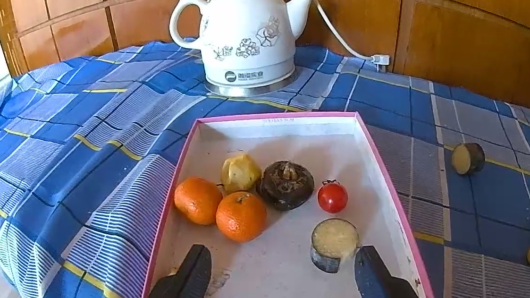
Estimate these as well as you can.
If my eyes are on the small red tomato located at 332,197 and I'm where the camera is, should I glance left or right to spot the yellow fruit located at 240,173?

left

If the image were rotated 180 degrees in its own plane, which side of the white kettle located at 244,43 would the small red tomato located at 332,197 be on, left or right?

left

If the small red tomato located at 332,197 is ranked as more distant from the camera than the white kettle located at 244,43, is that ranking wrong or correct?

wrong

